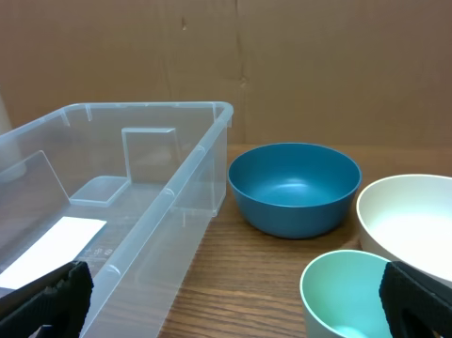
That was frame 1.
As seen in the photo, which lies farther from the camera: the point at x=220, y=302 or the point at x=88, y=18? point at x=88, y=18
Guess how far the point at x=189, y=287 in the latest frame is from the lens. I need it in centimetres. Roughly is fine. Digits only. 32
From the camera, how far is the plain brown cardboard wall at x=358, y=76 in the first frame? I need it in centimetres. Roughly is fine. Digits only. 54
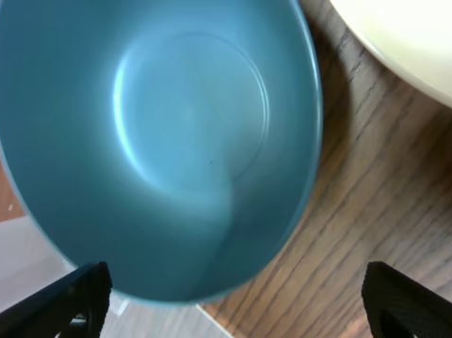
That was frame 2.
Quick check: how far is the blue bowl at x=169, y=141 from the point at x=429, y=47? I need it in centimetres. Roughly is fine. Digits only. 14
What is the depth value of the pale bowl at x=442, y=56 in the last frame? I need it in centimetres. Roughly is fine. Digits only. 12
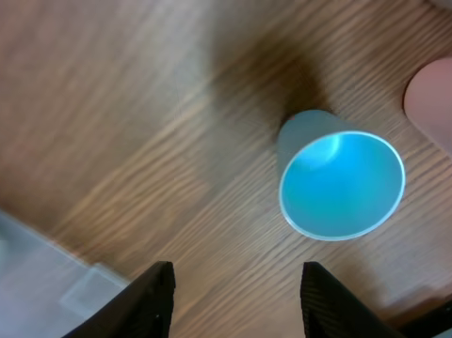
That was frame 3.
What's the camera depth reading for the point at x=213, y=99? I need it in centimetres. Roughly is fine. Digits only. 24
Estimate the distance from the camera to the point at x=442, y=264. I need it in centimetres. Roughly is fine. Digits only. 32
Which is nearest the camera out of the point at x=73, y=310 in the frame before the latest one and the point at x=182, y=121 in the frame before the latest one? point at x=73, y=310 in the frame before the latest one
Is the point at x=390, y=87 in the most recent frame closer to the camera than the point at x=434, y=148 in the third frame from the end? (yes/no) yes
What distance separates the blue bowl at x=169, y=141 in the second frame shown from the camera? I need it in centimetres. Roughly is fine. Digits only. 19
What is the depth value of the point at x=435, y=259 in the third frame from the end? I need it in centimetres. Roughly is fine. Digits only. 32
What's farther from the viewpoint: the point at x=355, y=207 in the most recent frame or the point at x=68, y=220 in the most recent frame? point at x=68, y=220 in the most recent frame
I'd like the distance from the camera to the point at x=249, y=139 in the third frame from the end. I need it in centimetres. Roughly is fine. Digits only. 64
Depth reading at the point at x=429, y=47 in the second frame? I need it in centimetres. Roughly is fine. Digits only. 12
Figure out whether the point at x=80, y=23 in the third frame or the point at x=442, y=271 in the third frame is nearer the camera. point at x=80, y=23 in the third frame
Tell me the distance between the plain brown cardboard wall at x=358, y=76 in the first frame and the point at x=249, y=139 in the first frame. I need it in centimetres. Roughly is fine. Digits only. 24
